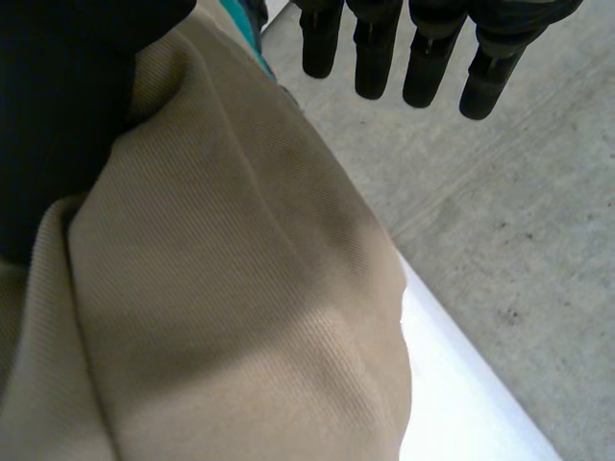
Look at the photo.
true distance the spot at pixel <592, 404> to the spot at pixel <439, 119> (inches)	18.6
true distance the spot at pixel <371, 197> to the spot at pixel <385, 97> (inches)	7.6
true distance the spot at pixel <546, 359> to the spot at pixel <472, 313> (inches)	4.4
